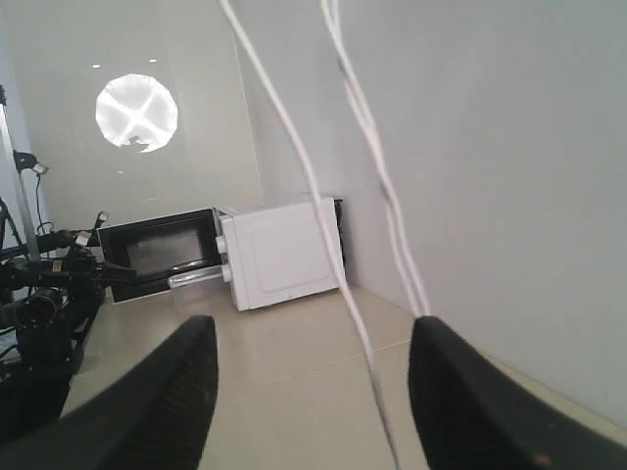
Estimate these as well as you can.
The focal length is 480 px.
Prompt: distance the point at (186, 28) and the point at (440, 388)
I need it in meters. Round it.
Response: 2.1 m

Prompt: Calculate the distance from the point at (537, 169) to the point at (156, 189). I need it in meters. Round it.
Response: 1.7 m

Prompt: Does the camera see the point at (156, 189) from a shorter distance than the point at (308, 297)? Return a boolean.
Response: False

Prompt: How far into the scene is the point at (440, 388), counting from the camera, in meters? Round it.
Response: 0.1 m

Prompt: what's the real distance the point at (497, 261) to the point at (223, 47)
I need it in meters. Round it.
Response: 1.6 m

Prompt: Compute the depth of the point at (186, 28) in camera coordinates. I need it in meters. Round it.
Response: 2.0 m

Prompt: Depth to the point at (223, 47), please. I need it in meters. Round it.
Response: 2.0 m

